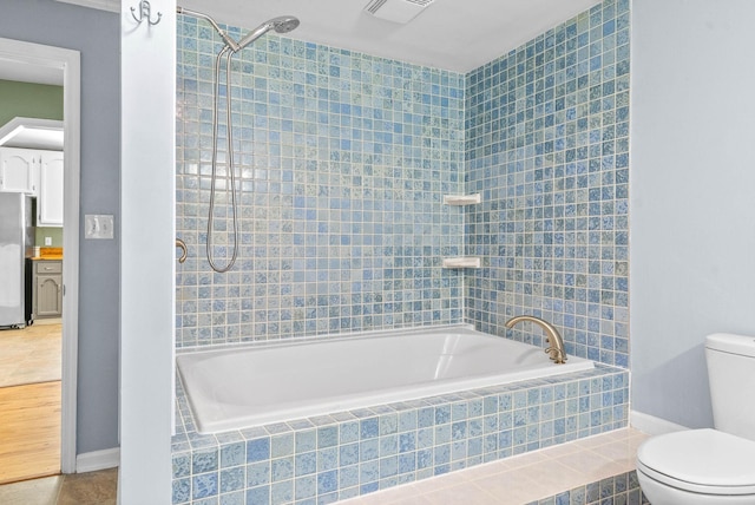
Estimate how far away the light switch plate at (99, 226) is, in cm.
231.4
